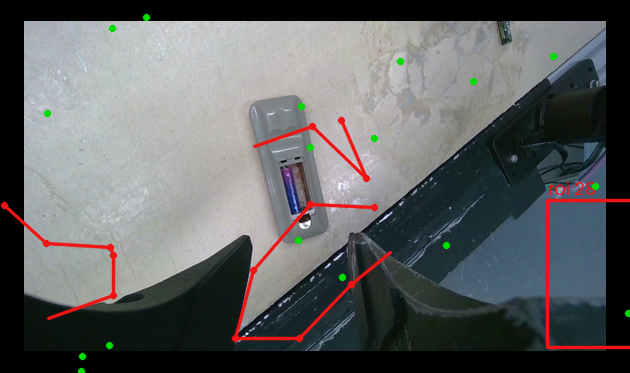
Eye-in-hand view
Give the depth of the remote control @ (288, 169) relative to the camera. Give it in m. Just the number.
0.264
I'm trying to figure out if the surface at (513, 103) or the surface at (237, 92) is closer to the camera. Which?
surface at (237, 92)
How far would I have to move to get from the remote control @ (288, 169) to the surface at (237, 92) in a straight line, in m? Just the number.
0.083
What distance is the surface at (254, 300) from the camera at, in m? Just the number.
0.288
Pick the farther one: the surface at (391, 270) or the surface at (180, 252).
surface at (180, 252)
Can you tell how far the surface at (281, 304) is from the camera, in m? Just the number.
0.295
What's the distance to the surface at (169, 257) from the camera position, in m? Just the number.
0.259
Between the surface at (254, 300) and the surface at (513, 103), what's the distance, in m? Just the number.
0.385
